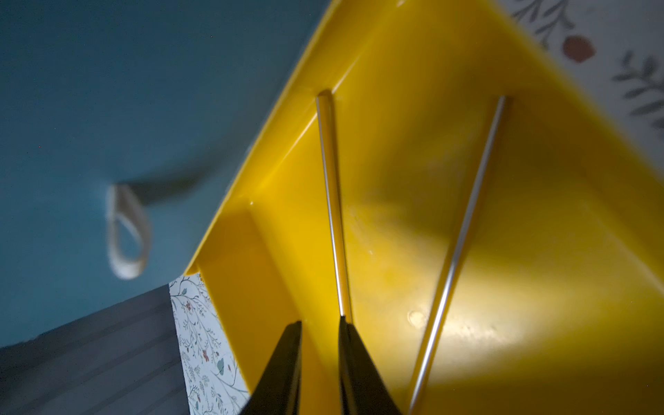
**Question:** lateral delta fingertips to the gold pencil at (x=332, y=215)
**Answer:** 0.5 cm right

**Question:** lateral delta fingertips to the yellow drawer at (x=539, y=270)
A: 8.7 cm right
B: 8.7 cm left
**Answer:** A

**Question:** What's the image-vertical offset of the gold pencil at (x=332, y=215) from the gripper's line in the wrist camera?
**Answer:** 1.5 cm up

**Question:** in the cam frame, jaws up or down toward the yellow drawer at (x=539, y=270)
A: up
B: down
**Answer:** A

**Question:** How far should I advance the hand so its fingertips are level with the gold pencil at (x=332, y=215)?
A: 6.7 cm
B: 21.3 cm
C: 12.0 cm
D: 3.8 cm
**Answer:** A

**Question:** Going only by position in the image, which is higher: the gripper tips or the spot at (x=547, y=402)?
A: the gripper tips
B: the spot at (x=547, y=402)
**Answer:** A

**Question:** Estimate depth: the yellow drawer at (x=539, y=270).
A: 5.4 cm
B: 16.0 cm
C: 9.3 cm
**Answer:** C

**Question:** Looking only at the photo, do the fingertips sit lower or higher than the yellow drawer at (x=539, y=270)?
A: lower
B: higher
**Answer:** A

